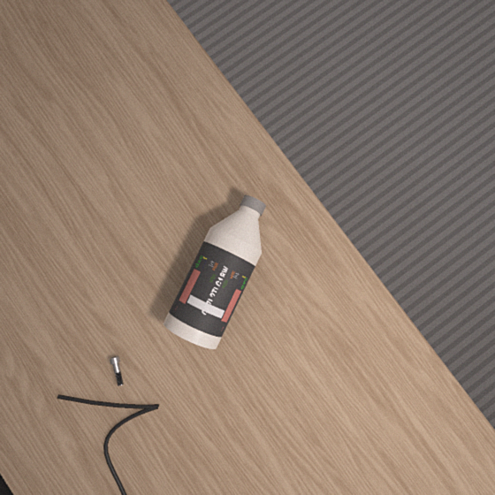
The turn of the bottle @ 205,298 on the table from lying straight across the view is 64°.
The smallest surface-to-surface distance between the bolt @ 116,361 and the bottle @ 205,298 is 7.8 centimetres.
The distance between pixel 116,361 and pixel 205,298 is 15.2 centimetres.
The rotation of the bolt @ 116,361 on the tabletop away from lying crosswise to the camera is 74°.
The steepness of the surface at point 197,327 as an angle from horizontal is 11°.
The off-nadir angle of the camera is 6°.
